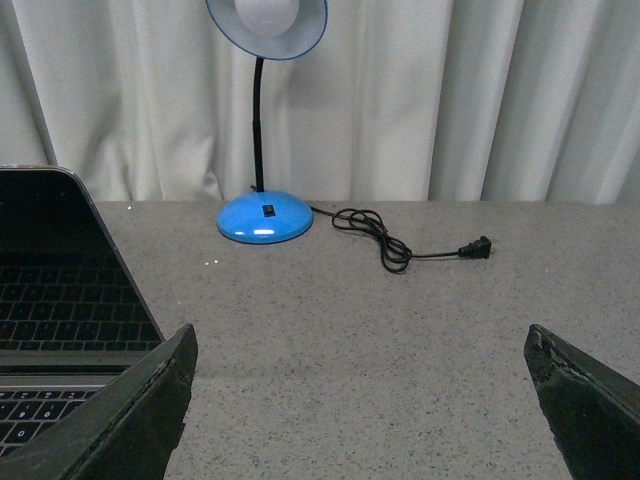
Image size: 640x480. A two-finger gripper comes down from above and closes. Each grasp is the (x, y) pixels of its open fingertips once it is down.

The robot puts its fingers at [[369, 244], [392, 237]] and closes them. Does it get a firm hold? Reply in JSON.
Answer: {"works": true}

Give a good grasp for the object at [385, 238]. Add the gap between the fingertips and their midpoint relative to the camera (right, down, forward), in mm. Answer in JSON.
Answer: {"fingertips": [[372, 255], [408, 244]], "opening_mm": 59, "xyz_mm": [94, 7, 531]}

